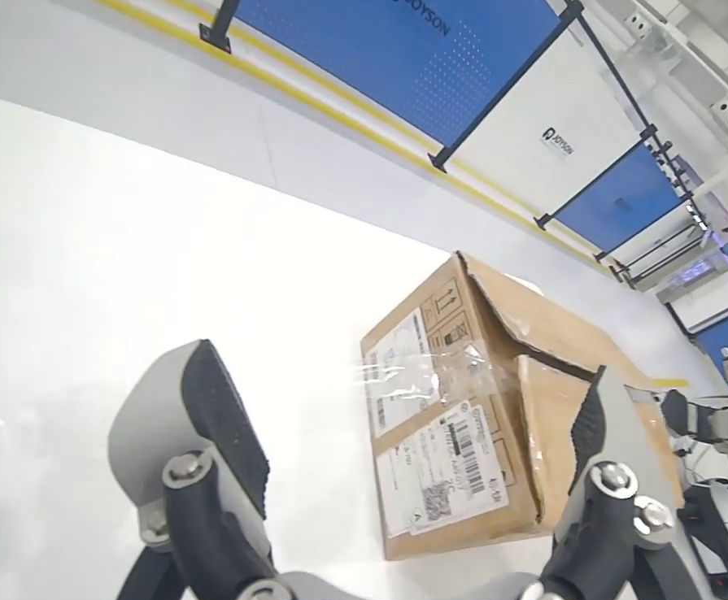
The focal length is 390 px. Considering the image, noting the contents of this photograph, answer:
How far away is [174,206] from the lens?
16.61 inches

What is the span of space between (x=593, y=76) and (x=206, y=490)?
305.0 cm

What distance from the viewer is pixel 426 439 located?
31.3 centimetres

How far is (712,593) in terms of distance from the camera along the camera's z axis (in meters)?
1.759

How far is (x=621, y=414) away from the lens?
0.300ft

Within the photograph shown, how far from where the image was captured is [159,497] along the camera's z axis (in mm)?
84

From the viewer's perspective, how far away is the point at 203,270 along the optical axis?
1.298 ft

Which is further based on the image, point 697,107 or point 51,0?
point 697,107

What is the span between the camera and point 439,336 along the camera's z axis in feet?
1.115

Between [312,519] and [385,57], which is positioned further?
[385,57]

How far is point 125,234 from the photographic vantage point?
372mm

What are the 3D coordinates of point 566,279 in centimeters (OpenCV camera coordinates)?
(176.9, -19.1, 328.2)

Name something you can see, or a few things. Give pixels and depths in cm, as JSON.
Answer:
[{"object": "box", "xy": [459, 427], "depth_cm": 28.8}]

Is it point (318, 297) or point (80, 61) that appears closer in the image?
point (318, 297)

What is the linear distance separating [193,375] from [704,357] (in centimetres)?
676.9

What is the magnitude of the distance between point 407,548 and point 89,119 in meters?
1.480

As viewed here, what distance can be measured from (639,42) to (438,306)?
22.101 feet

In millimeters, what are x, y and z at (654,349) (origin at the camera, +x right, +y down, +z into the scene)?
(3068, 497, 3747)
